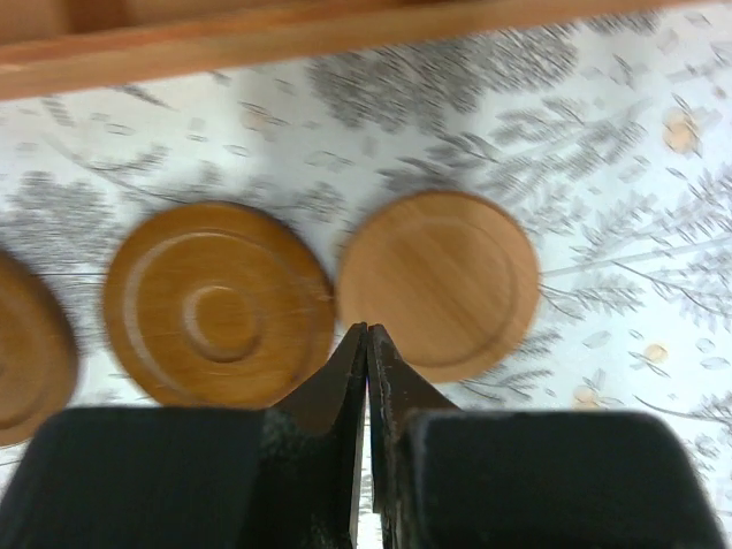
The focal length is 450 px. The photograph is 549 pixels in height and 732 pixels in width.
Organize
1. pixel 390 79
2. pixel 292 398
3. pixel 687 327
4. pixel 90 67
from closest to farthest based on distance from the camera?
pixel 292 398, pixel 90 67, pixel 390 79, pixel 687 327

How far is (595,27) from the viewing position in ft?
0.562

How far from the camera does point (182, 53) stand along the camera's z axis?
14.8 cm

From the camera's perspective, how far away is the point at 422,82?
0.592 ft

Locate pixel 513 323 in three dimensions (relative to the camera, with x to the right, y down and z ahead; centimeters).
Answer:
(6.6, 2.2, 20.1)

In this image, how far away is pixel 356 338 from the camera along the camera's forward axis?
12.5cm

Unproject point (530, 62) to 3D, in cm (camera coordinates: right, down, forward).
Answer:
(6.5, -8.3, 17.6)

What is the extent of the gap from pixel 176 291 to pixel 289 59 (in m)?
0.111

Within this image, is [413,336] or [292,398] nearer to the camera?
[292,398]

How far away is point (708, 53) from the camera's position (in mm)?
172

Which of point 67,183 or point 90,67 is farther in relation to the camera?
point 67,183

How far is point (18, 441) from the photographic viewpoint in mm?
228

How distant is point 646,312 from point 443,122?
126 millimetres

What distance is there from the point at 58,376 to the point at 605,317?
0.261 metres

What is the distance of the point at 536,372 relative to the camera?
21.4 centimetres

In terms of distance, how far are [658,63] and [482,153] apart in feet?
0.244

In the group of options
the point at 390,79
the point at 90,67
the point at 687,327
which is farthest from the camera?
the point at 687,327

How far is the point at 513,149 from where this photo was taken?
18.6 centimetres

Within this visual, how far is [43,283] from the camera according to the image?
0.213 metres

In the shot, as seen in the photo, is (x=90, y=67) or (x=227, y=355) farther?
(x=227, y=355)

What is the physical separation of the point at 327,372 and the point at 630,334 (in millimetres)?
170

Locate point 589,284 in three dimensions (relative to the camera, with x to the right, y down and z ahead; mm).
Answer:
(101, 5, 201)

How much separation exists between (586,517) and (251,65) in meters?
0.191
